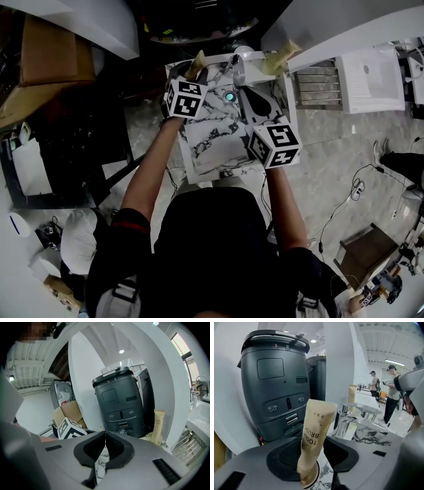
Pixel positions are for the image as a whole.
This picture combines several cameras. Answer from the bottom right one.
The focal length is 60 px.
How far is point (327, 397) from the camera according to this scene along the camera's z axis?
0.583 m

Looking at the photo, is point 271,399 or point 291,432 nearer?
point 271,399

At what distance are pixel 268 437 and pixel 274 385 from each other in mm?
389

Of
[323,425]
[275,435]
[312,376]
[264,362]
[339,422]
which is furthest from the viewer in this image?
[312,376]

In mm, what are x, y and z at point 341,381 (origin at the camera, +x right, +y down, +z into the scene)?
(178, -188, 438)

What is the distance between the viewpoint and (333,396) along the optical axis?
530 mm

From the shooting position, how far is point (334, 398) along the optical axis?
0.534 m

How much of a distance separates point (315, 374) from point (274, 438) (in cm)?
84.9

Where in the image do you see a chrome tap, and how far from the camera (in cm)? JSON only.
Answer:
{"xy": [344, 420], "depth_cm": 15.1}

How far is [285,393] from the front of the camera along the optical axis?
354 millimetres

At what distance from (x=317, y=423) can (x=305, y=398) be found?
46.0 cm

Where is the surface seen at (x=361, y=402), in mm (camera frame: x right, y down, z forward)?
(509, -48, 644)

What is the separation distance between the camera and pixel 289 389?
372 mm

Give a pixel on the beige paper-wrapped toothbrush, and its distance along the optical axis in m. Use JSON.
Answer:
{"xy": [315, 431], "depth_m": 0.078}

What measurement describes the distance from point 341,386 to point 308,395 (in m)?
0.298

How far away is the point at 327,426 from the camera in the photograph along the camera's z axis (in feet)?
0.244

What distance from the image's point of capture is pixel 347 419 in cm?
14.9

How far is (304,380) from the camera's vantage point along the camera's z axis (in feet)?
1.490

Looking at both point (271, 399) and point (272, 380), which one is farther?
point (271, 399)
